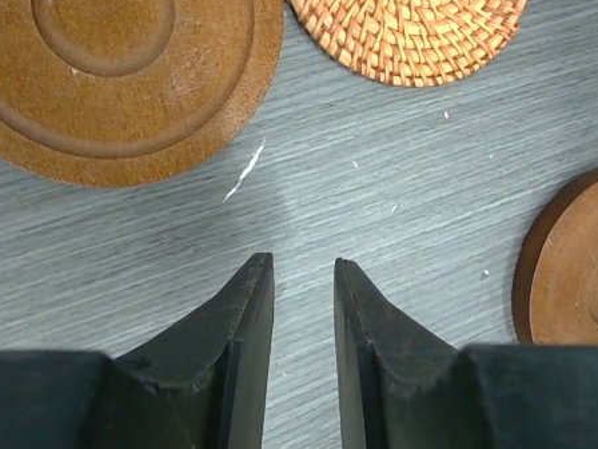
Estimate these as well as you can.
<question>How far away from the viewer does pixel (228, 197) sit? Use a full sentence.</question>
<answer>The estimated depth of pixel (228, 197) from the camera is 7.3 inches.</answer>
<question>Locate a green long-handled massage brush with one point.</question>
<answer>This image doesn't seem to have a green long-handled massage brush in it.</answer>
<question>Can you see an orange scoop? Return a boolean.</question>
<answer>false</answer>
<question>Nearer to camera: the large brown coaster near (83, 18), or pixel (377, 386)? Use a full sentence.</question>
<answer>When the large brown coaster near (83, 18) and pixel (377, 386) are compared by distance to the camera, the closer is pixel (377, 386).</answer>
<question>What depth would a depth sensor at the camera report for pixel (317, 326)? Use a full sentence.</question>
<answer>Pixel (317, 326) appears at a camera distance of 8.1 inches.</answer>
